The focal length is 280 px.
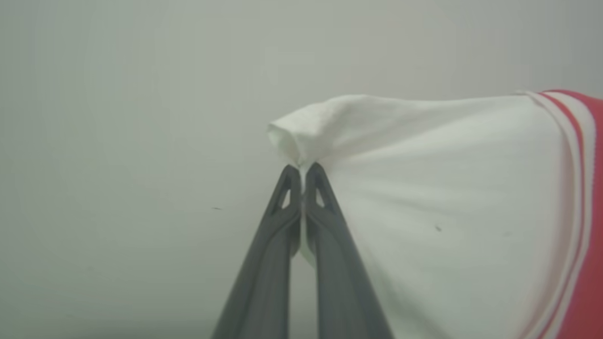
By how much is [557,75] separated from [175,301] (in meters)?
0.74

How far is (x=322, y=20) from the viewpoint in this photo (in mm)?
346

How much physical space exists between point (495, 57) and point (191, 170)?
0.47m

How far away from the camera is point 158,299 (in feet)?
1.77

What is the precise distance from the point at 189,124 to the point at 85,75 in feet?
0.47

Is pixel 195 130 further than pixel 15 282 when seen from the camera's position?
No

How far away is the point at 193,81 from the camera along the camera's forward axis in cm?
36.7

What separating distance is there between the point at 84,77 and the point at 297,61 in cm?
28.3

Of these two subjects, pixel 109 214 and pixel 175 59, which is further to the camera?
pixel 109 214

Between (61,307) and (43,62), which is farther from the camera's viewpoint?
(61,307)

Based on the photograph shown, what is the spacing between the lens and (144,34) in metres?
0.35

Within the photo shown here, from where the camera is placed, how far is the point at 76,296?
0.53 m

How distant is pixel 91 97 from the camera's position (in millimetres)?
372

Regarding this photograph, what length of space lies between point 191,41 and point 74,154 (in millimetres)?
260

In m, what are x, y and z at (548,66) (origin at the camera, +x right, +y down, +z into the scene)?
(0.351, -0.146, 0.358)

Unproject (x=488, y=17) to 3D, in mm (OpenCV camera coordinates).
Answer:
(244, -198, 333)

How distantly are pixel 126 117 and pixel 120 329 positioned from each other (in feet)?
1.42

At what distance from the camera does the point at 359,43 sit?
35.2 cm

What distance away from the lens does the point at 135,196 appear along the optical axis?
0.46 metres

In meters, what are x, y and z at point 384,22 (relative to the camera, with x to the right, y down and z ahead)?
(0.106, -0.190, 0.342)

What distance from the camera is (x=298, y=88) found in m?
0.37
